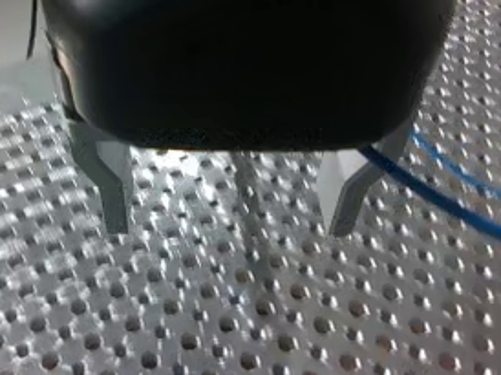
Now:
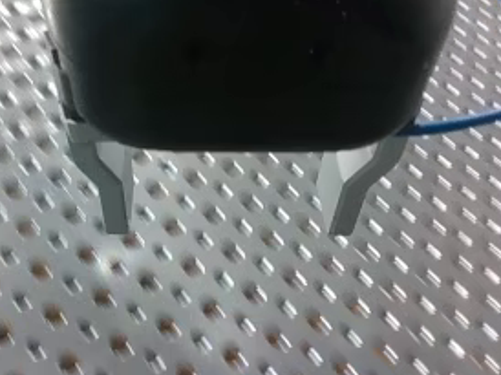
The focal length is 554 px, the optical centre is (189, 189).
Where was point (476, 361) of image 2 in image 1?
out of view
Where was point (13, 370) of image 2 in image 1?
out of view
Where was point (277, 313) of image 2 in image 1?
out of view
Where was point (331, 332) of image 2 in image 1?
out of view
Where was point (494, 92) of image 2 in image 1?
out of view
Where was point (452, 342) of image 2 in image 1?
out of view
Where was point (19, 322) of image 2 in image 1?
out of view
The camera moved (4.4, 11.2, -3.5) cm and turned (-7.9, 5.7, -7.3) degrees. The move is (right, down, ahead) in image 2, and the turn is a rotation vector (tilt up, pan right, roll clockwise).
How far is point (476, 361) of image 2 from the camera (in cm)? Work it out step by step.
In image 1: out of view, so can't triangulate
Estimated depth ~ 23.7 cm
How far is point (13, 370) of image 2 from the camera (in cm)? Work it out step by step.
In image 1: out of view, so can't triangulate
Estimated depth ~ 20.9 cm
